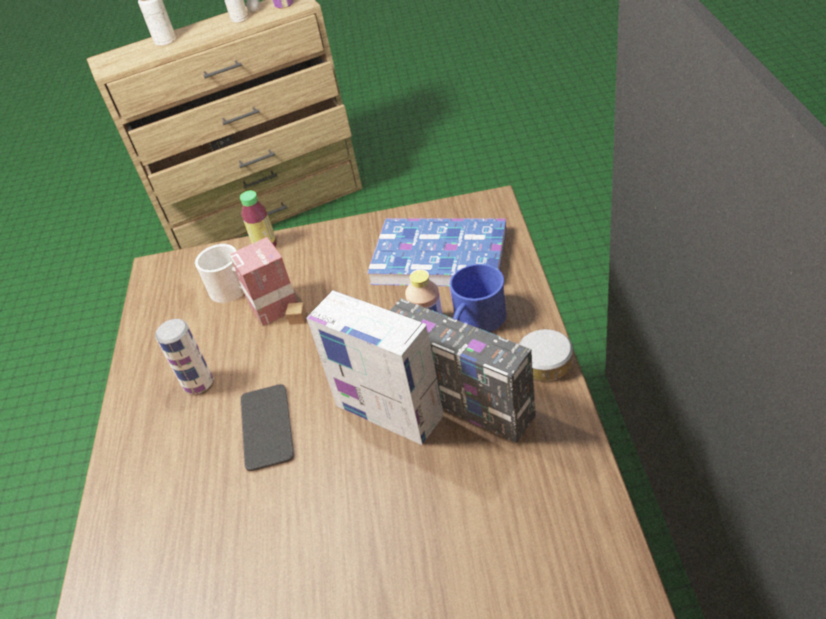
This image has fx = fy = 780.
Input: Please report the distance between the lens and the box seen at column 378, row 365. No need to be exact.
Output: 1.1 metres
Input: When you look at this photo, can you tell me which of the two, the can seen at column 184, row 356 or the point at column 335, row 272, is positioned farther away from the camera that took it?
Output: The point at column 335, row 272
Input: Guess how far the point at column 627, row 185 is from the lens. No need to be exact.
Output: 1.5 metres
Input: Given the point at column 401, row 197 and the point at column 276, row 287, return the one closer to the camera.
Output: The point at column 276, row 287
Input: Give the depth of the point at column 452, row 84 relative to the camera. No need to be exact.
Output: 3.3 metres
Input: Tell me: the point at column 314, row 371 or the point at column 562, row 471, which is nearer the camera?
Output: The point at column 562, row 471
